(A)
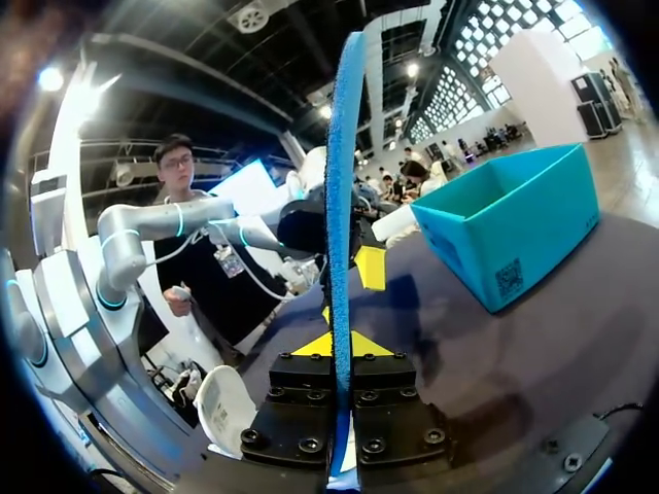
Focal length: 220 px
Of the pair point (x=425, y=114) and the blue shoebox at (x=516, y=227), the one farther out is point (x=425, y=114).
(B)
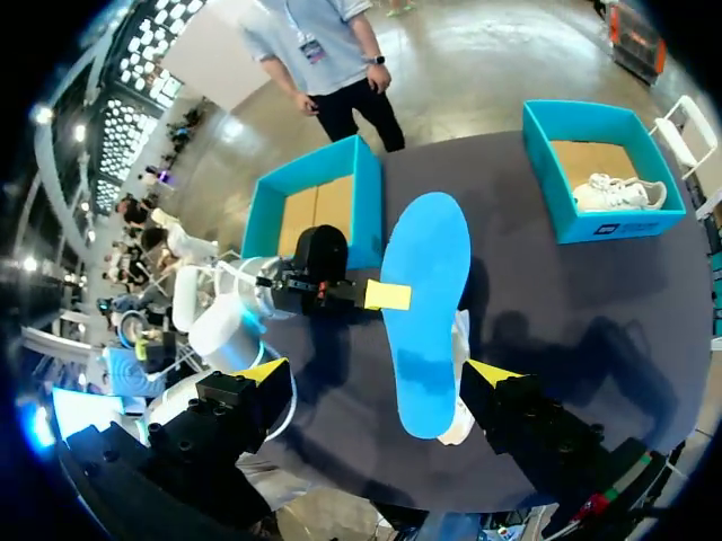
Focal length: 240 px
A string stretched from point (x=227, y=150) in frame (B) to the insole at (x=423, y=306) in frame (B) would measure 14.8 ft.
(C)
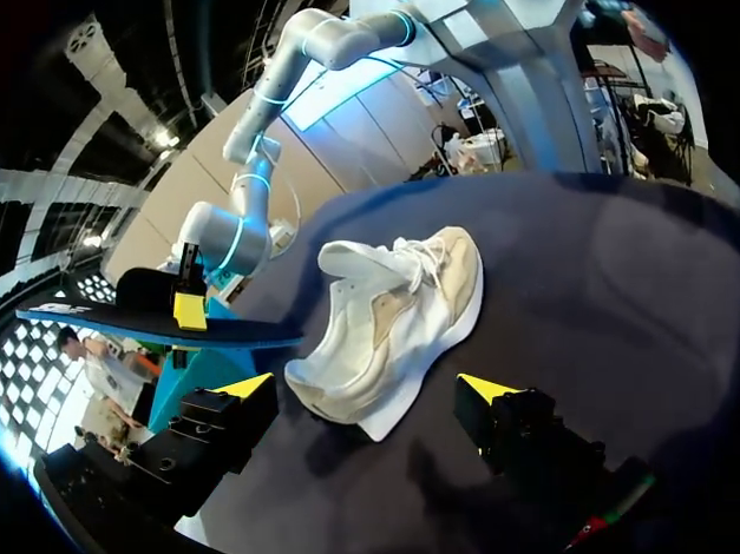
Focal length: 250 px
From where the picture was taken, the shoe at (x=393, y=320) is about 0.7 ft away.
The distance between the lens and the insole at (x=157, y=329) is 0.4 ft.
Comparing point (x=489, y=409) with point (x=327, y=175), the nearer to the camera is point (x=489, y=409).
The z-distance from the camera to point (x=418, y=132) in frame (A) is 21.7 ft.
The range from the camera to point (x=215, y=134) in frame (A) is 15.0 ft.
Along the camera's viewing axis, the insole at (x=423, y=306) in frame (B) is 0.7 ft out.
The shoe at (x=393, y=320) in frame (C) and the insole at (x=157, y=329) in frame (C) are 0.6 ft apart.
